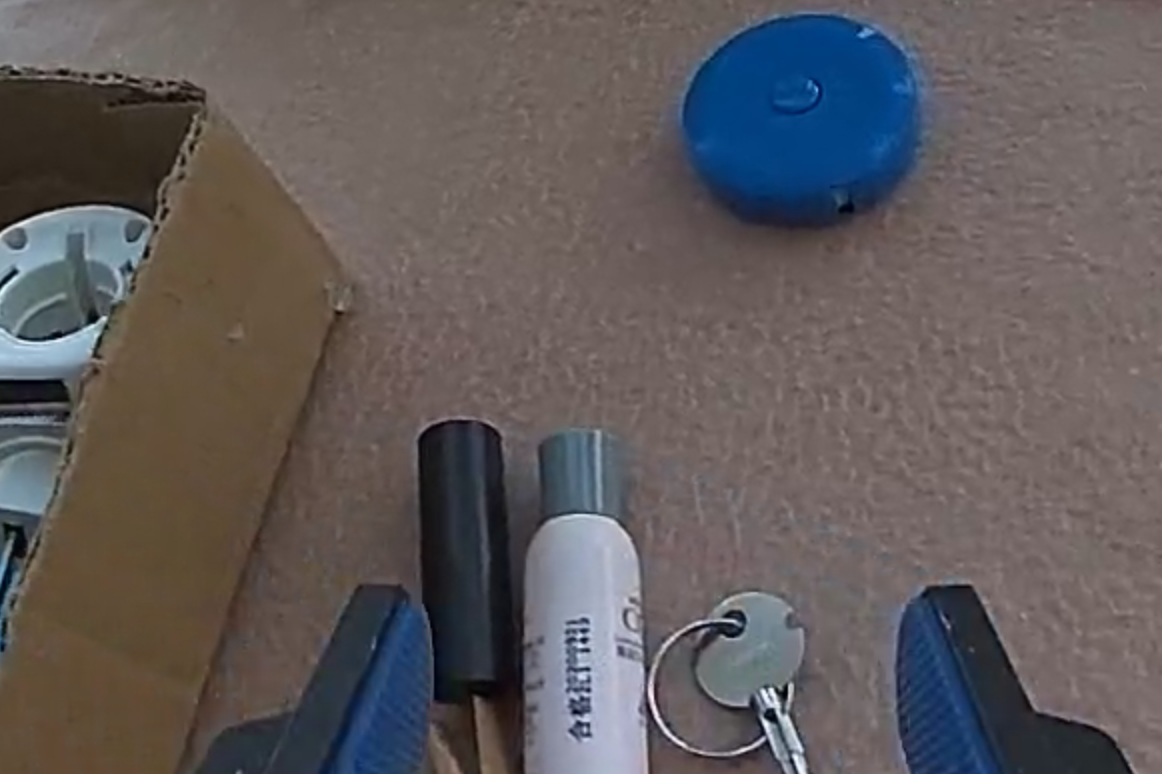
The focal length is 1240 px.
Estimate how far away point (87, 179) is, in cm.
26.8
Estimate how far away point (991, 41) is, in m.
0.264
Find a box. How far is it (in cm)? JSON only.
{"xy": [177, 511], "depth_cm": 21.1}
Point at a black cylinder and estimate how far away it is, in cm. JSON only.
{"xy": [467, 561], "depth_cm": 21.4}
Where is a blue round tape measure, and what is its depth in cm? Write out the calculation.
Location: (801, 121)
Edges: (679, 120), (925, 120)
Apparent span = 925 - 679 = 246 px
Real span ~ 5.1 cm
Depth = focal length * real span / apparent span = 1240 * 5.1 / 246 = 25.7 cm
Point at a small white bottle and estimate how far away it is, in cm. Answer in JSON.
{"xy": [581, 671], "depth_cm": 19.4}
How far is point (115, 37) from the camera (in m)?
0.344
